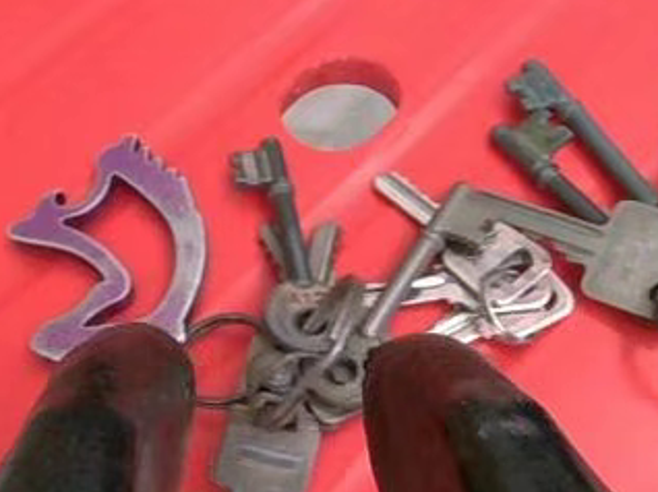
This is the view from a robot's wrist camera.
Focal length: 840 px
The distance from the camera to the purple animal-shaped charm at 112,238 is 19.9 centimeters.
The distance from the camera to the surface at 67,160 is 21.2 centimeters.
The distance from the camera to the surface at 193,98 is 21.9 centimeters.
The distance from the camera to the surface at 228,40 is 22.7 centimeters.
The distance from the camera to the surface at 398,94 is 21.6 centimeters.
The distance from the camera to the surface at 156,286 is 19.2 centimeters.
